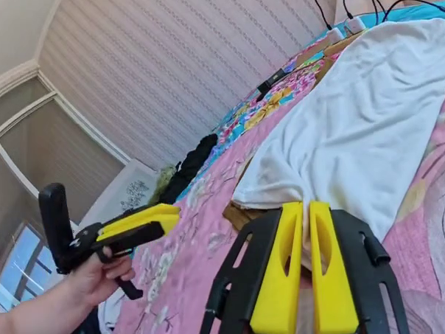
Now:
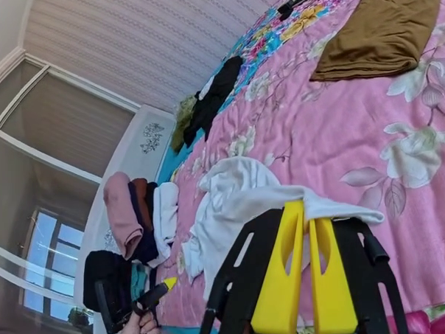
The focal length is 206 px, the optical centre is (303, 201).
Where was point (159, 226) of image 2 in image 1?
[103, 309]
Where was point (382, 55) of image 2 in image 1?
hidden
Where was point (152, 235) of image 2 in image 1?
[96, 316]
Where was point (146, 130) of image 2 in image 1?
[130, 187]
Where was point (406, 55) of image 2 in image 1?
hidden
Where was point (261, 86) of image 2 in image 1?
[198, 194]
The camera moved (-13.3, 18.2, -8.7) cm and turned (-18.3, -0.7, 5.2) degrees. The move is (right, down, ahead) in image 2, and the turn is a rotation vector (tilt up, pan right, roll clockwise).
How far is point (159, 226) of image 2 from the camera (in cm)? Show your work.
In image 1: (103, 309)
Lens distortion: too large to triangulate
Estimated depth ≈ 65.7 cm
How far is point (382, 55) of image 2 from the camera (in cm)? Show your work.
In image 1: hidden, so can't triangulate
Estimated depth ≈ 26.2 cm
